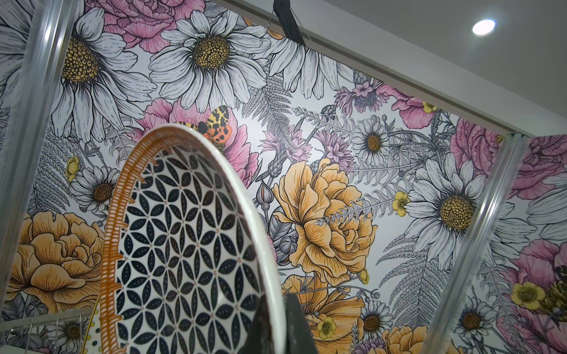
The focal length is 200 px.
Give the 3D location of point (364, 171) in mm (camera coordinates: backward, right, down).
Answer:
(-590, 229, -14)

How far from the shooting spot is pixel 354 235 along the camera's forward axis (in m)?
0.595

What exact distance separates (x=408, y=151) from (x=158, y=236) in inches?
25.49

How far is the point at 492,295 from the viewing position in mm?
551

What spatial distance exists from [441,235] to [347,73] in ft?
1.750

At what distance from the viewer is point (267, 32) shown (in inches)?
21.01

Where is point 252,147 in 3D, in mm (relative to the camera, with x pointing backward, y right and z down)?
(-545, -84, -72)

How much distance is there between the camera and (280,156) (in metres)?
0.556

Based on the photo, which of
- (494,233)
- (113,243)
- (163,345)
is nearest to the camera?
(163,345)

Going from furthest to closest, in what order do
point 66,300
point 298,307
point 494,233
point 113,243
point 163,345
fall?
point 494,233 > point 66,300 > point 113,243 > point 163,345 > point 298,307

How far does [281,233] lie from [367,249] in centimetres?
26.3

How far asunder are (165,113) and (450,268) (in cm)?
92.3

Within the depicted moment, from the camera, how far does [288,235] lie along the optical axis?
1.862 ft

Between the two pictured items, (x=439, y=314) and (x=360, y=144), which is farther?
(x=439, y=314)

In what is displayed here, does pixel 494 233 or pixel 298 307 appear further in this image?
pixel 494 233

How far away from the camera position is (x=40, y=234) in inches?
18.55

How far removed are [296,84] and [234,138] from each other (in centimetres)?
21.0

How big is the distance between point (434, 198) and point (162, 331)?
2.356ft

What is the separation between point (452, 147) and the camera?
618 mm

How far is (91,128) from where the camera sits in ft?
1.584

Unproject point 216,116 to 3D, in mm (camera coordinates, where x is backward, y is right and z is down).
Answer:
(-527, -174, -144)

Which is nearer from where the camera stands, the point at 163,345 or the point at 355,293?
the point at 163,345

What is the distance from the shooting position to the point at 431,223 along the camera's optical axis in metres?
0.623
